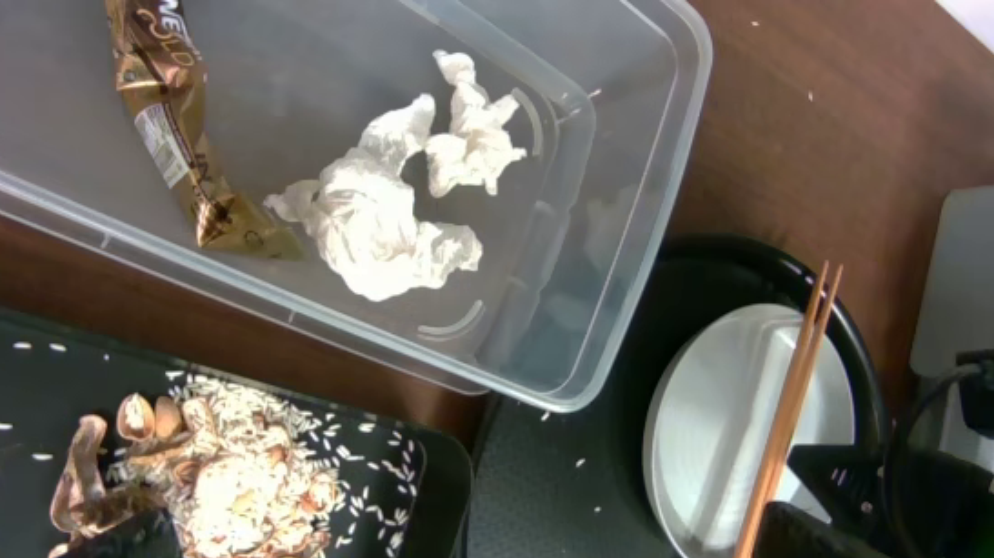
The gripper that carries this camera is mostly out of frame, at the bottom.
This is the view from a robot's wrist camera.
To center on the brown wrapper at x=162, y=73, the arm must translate left.
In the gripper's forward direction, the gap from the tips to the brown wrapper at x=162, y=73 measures 7 in.
